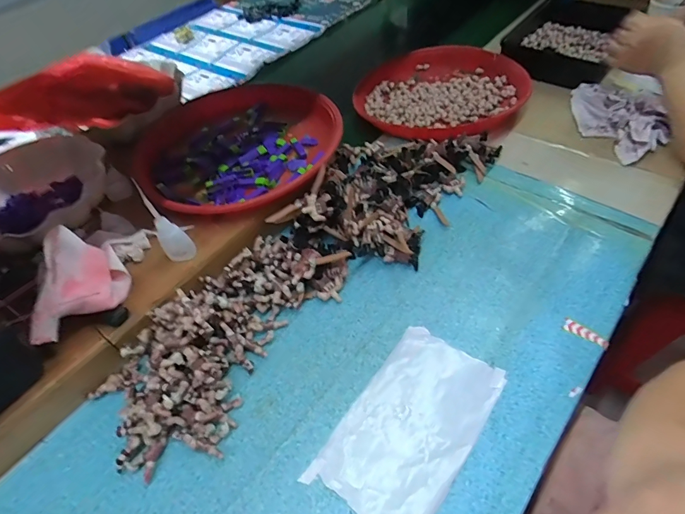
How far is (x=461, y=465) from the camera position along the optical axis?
14.68 inches

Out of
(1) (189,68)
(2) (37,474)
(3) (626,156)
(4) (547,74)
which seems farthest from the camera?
(1) (189,68)

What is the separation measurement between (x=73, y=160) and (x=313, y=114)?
387 millimetres

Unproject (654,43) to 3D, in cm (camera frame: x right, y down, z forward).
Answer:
(54.2, -37.1, 66.1)

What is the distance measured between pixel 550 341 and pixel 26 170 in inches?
30.20

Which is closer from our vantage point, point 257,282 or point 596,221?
point 257,282

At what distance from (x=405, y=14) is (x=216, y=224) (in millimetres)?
1093

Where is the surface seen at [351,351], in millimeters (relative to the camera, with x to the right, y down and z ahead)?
(11, 112, 452)

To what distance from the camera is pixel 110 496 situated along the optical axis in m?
0.382

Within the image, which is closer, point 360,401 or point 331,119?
point 360,401

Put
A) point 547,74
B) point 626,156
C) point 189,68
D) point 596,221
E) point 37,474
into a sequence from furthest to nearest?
point 189,68 > point 547,74 > point 626,156 > point 596,221 > point 37,474

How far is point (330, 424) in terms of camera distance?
1.331 ft

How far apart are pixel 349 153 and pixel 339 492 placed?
49.6 centimetres

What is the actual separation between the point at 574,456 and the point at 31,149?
2.831ft

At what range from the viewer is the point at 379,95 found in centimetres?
75.0

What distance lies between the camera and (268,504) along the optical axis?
0.366 meters

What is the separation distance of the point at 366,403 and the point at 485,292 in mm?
204

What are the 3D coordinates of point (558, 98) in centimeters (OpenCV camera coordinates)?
(39.1, -28.8, 68.9)

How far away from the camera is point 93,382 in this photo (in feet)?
1.420

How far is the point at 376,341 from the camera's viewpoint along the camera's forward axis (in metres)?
0.458

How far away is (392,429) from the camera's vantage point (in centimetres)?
39.7

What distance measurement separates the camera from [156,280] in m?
0.467

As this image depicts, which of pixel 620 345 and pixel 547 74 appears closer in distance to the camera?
pixel 547 74
